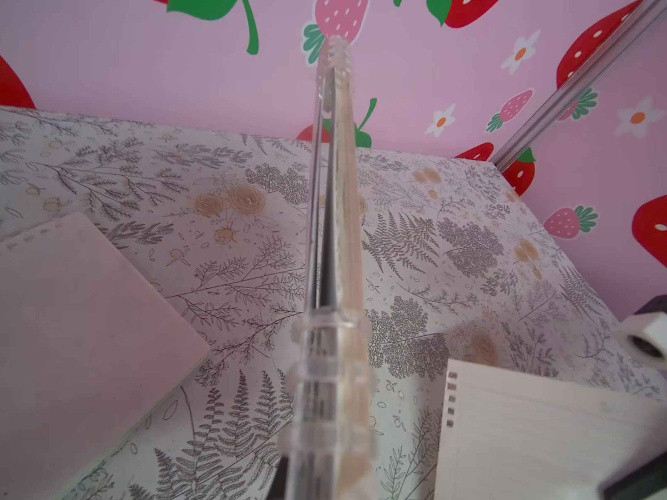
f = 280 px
How far does the spot at (621, 461) lie from the point of view of this shot (millimeters)? A rough figure will do.
189 mm.
camera to the spot at (109, 28) distance pls
Give it in millimeters. A rough figure will do.
248 mm.
Identify the one closer to the camera: the spot at (619, 34) or the spot at (278, 104).
The spot at (278, 104).
How far into the scene is the spot at (110, 470), counting from the camera (millimeters)? A rough figure will do.
158 mm.
Say the depth of the spot at (374, 64). Give it in millimeters. A rough figure will do.
385 mm.
Range to the spot at (218, 93) (millimeters)? A rough figure will do.
324 mm.
